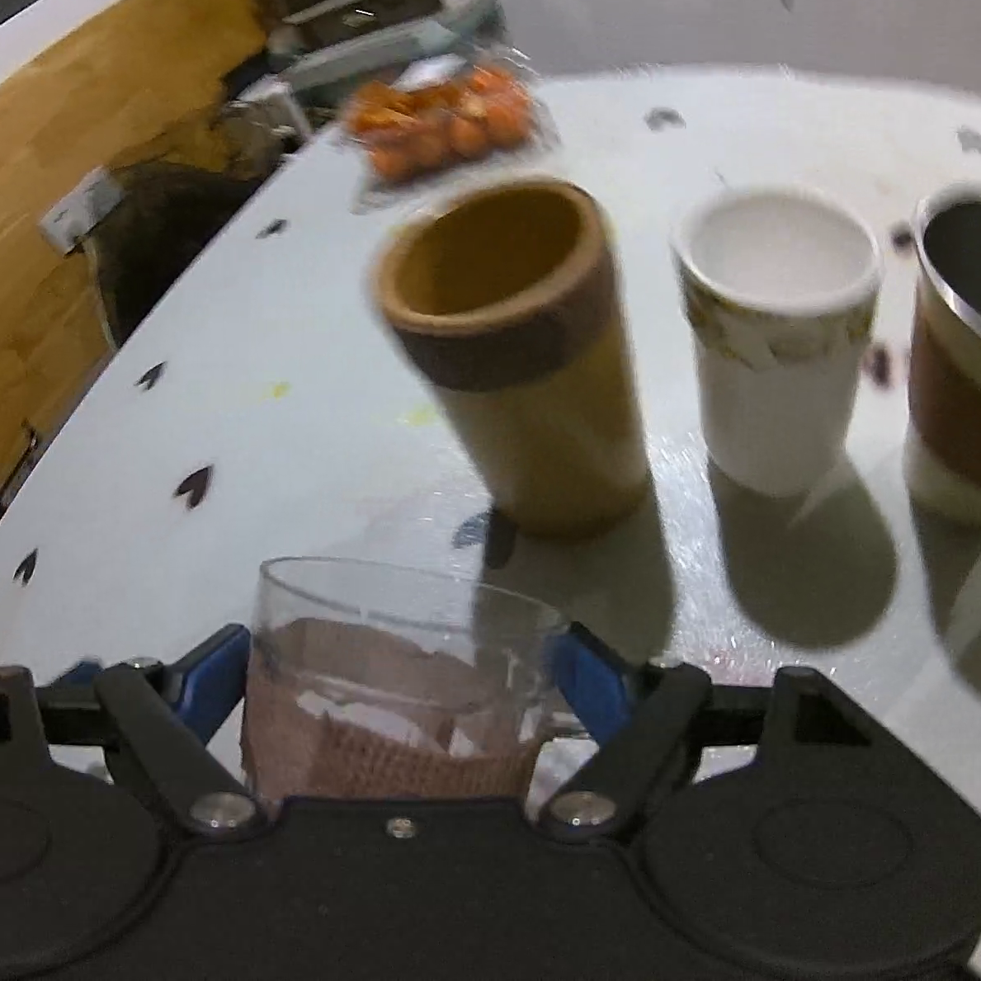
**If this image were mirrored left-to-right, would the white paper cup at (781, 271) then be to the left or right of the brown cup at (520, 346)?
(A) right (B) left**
(B) left

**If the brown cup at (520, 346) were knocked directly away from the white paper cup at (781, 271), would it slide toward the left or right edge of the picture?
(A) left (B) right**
(A) left

